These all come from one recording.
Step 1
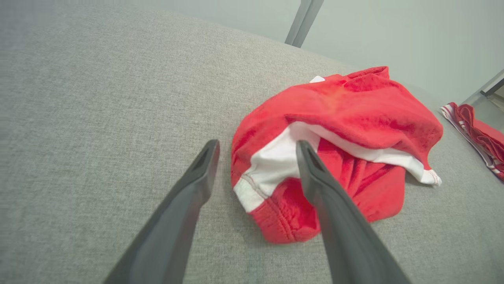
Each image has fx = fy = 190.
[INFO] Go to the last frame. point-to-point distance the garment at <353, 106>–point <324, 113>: 5.4 cm
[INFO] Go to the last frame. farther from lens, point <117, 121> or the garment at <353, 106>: The garment at <353, 106>
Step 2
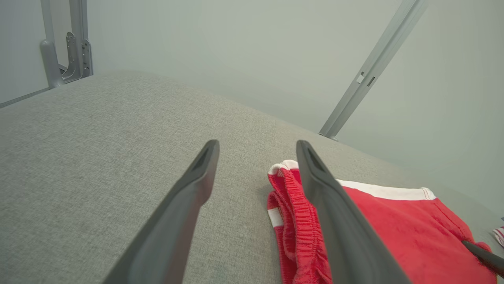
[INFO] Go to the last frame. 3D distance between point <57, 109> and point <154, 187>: 16.9 cm
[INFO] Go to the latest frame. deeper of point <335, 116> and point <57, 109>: Point <335, 116>
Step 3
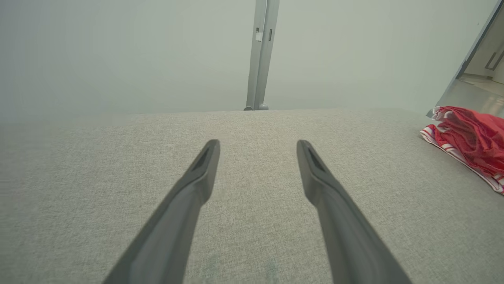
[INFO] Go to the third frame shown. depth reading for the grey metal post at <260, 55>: 63.0 cm
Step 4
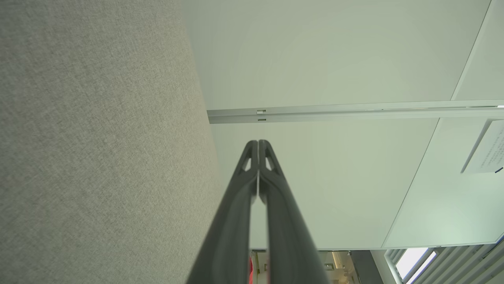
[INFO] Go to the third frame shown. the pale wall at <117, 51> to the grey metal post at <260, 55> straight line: 40.4 cm
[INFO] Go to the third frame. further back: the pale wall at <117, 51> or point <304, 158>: The pale wall at <117, 51>
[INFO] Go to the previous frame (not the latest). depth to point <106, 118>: 30.0 cm
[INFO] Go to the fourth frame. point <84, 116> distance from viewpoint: 14.3 cm
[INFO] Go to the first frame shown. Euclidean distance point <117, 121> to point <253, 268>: 14.5 cm
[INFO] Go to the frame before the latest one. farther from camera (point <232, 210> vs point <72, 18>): Point <72, 18>
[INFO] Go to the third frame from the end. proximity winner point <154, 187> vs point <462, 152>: Point <154, 187>
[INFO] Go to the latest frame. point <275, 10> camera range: 57.7 cm
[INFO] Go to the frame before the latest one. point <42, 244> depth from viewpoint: 14.2 cm
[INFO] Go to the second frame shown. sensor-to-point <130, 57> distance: 65.2 cm
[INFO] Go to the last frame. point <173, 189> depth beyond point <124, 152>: 8.8 cm
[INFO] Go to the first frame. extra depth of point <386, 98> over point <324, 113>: 6.0 cm
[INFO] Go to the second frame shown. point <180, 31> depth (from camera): 58.9 cm
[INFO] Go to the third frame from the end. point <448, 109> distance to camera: 62.8 cm
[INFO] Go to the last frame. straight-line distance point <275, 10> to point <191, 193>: 56.5 cm
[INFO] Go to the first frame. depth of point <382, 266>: 5.2 cm
